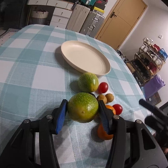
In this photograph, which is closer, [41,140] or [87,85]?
[41,140]

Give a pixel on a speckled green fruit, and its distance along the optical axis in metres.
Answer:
(83, 107), 0.098 metres

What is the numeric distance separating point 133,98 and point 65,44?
34.3cm

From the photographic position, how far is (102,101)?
4.65 inches

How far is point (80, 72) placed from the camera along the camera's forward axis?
0.236 metres

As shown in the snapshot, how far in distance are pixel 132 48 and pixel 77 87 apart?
2.401 meters

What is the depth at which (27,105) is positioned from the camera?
118 millimetres

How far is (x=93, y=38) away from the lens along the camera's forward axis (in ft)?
1.744

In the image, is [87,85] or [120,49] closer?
[87,85]

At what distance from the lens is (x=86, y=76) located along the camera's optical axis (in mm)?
174

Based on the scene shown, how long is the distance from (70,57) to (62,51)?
36 millimetres

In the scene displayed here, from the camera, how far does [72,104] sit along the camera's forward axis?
104 millimetres

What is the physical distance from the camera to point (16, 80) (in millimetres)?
130

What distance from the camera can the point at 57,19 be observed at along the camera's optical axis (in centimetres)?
106.9

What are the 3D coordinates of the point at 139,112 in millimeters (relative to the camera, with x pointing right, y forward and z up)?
(226, 250, -118)

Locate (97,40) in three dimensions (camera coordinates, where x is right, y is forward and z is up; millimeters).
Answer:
(105, 541, 330)

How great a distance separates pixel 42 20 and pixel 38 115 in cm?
170.1

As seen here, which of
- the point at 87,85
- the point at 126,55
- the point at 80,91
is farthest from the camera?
the point at 126,55
